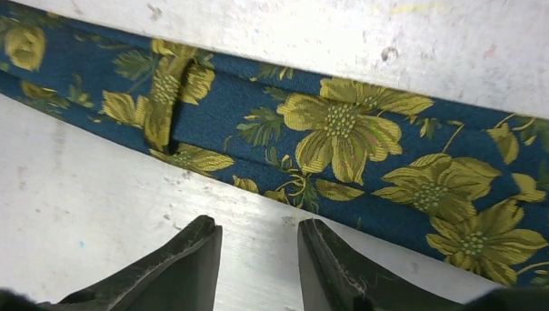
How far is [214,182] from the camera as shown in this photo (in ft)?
0.614

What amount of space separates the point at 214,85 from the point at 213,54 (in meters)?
0.015

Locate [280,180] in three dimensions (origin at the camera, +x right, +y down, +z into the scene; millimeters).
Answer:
(2, 11, 171)

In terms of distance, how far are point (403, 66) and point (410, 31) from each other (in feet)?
0.045

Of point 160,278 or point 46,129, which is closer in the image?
point 160,278

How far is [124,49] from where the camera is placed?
0.601 ft

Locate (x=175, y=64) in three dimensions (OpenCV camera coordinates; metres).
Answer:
(-0.044, -0.040, 0.175)

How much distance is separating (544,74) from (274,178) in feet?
0.358

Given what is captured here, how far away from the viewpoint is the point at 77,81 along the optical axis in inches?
7.39

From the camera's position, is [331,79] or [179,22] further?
[179,22]

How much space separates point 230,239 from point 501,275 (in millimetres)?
113

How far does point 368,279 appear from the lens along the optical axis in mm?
84

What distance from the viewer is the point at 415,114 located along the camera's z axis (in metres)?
0.153

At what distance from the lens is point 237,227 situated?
0.608 ft

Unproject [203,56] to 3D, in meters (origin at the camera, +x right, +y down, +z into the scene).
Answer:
(-0.032, -0.043, 0.176)

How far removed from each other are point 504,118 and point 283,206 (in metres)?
0.093

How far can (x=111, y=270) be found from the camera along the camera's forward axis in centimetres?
20.9

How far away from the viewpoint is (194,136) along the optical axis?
175 mm

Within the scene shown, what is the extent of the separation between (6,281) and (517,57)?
0.291 meters

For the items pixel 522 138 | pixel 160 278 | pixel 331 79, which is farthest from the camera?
pixel 331 79

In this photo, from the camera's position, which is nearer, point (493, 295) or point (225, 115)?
point (493, 295)

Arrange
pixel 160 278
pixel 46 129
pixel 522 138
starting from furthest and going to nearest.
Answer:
pixel 46 129
pixel 522 138
pixel 160 278

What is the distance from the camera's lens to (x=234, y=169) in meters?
0.177
